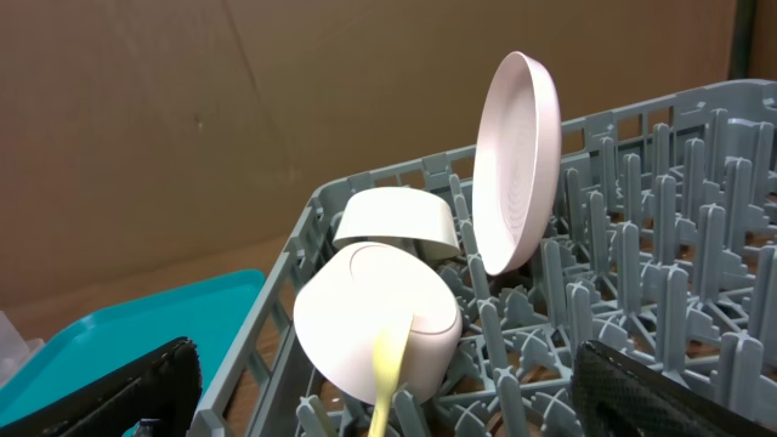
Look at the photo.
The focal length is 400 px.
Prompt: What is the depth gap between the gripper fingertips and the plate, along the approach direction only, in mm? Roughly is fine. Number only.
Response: 274

